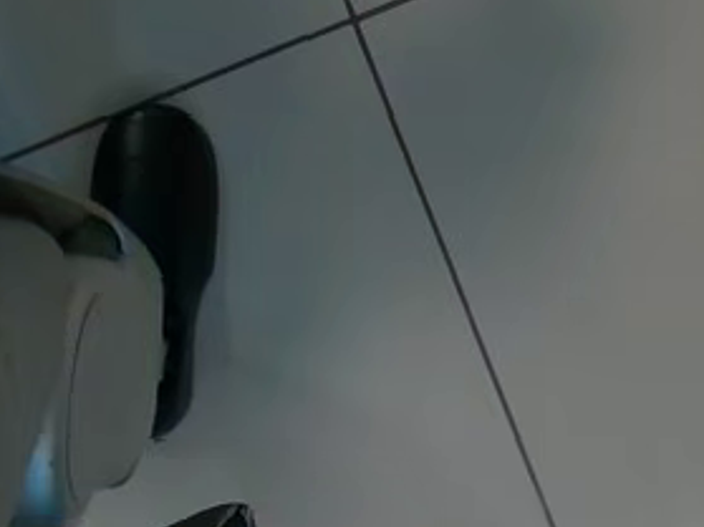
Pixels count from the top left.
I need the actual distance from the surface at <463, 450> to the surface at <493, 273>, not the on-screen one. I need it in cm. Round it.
12
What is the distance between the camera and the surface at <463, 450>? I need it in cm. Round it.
64
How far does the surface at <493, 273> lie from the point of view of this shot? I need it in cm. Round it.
62
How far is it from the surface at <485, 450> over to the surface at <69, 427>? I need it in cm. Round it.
42
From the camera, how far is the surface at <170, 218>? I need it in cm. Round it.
58
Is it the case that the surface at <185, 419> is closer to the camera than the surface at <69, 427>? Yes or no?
No
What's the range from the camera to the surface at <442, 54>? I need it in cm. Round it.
60
